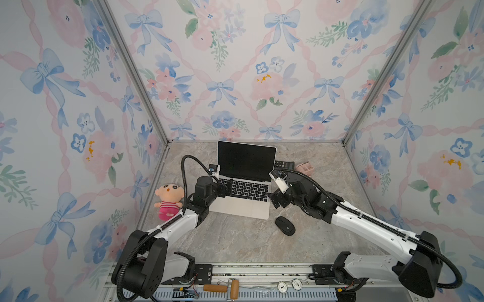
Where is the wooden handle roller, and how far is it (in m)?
(233, 285), 0.715 m
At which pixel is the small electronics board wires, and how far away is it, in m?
(186, 291), 0.728 m
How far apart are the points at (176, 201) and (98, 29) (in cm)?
74.5
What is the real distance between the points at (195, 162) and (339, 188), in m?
0.771
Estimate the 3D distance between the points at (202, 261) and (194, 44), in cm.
93.5
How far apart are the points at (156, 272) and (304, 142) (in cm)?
106.3
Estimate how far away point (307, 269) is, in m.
0.776
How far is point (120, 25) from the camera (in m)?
0.764
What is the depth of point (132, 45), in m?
0.818
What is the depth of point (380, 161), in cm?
95.5
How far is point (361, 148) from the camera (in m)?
1.096
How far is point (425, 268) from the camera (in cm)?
38.4
